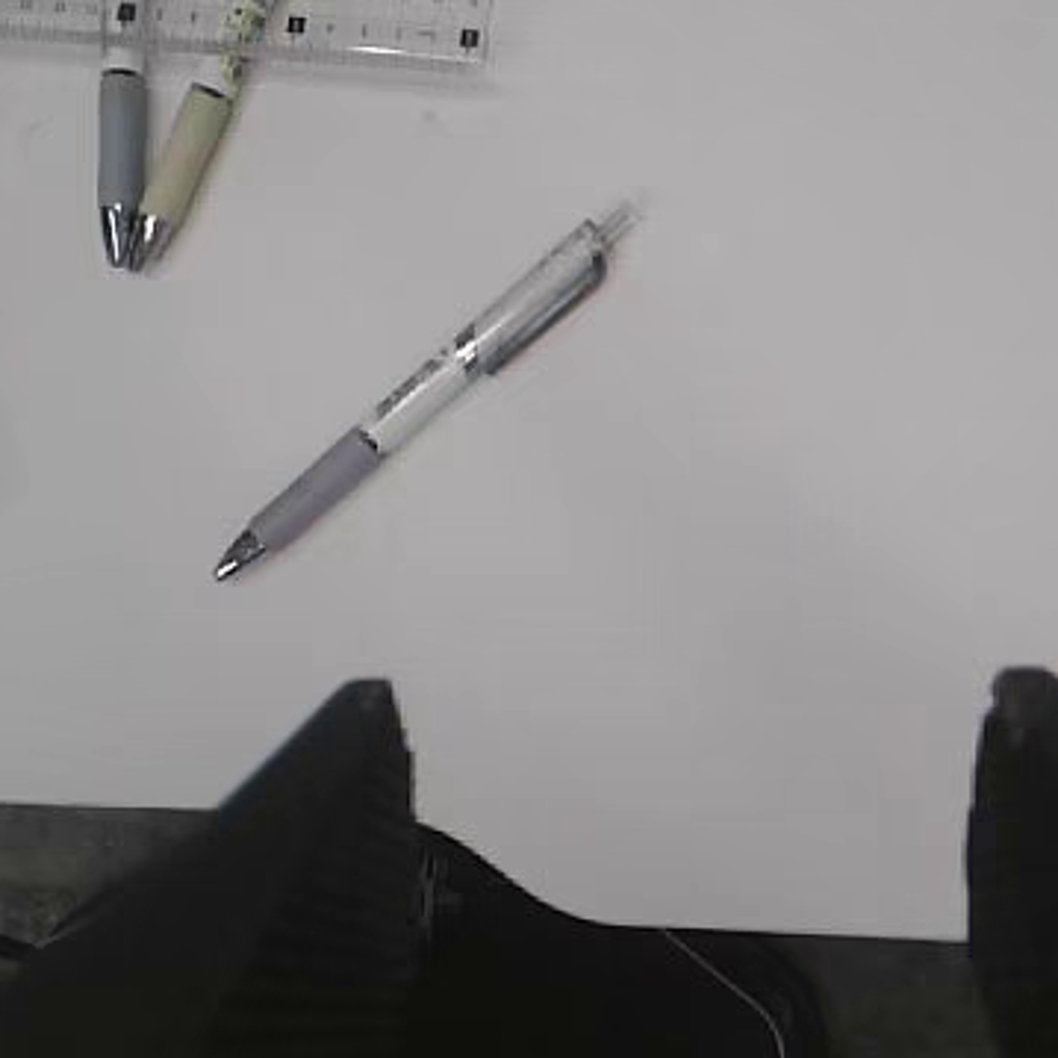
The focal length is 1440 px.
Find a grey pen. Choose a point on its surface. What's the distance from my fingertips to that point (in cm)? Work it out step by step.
Where the fingertips would meet: pixel (681, 715), depth ≈ 12.1 cm
Grey pen: pixel (567, 275), depth ≈ 39.0 cm
Ahead = object depth - fingertip depth = 39.0 - 12.1 = 26.9 cm
Right of the fingertips ≈ -3.3 cm
Down from the fingertips ≈ -6.2 cm
Straight-line distance = sqrt(ahead^2 + right^2 + down^2) = sqrt(26.9^2 + (-3.3)^2 + (-6.2)^2) = 27.8 cm
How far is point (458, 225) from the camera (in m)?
0.405
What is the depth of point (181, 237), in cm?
41.2
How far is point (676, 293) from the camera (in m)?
0.396
